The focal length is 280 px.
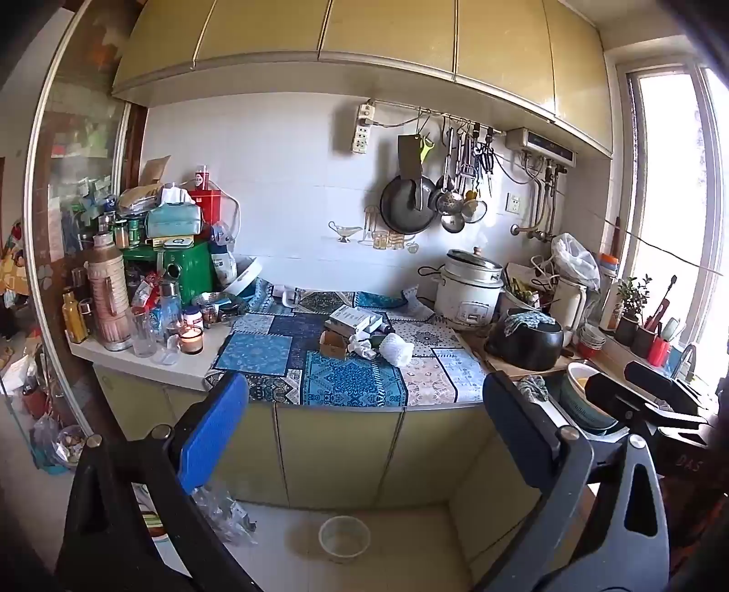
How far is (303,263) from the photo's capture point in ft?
3.536

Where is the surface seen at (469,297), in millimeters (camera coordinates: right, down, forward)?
(356, 12, 924)

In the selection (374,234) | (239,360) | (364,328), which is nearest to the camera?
(239,360)

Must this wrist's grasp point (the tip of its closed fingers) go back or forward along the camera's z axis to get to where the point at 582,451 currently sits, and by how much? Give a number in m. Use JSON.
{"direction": "back", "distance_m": 0.075}

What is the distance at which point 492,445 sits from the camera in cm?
74.6

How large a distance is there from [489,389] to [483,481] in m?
0.957

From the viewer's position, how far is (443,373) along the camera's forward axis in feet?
2.404

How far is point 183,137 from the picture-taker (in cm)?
83.5

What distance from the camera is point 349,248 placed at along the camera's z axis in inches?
42.45

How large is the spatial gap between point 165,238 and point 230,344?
1.397 feet

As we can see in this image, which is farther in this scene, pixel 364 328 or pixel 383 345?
pixel 364 328

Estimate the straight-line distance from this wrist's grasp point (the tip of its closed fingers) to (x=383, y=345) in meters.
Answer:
0.635

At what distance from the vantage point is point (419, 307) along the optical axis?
40.96 inches

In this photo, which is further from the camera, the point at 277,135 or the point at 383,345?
the point at 277,135

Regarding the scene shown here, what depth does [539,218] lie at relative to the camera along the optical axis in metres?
1.072

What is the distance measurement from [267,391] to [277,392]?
0.083ft

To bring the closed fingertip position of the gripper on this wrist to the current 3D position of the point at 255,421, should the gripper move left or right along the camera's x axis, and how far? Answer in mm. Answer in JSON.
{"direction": "left", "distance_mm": 297}

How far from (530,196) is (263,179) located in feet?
3.743

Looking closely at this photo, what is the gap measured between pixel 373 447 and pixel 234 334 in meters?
0.534

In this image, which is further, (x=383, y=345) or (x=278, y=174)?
(x=278, y=174)

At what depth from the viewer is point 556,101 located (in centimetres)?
62.6

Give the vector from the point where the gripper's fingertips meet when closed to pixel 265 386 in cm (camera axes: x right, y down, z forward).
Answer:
(-23.2, 18.1, 46.3)

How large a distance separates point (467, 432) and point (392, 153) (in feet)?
3.296

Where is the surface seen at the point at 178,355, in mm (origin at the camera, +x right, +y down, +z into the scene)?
(-509, 168, 624)

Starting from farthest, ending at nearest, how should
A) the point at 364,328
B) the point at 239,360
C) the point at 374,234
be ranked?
the point at 374,234 > the point at 364,328 > the point at 239,360

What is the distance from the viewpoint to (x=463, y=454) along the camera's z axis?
0.798 metres

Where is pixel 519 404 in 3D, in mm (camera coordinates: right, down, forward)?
(54, 39, 83)
